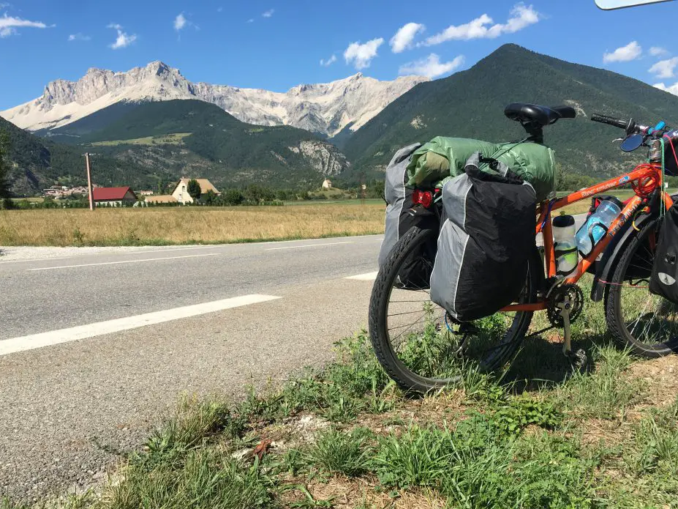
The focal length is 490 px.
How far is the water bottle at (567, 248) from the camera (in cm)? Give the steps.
Edges: (562, 214), (568, 275)
True size: about 38.4 cm
Apparent size = sqrt((568 - 562)^2 + (275 - 214)^2) = 61 px
Distance from the camera = focal length * true size / apparent size = 490 * 38.4 / 61 = 308.5 cm
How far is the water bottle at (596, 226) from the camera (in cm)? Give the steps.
Edges: (617, 198), (579, 254)
True size: about 43.7 cm
Apparent size = sqrt((617 - 579)^2 + (254 - 198)^2) = 68 px
Distance from the camera = focal length * true size / apparent size = 490 * 43.7 / 68 = 314.9 cm
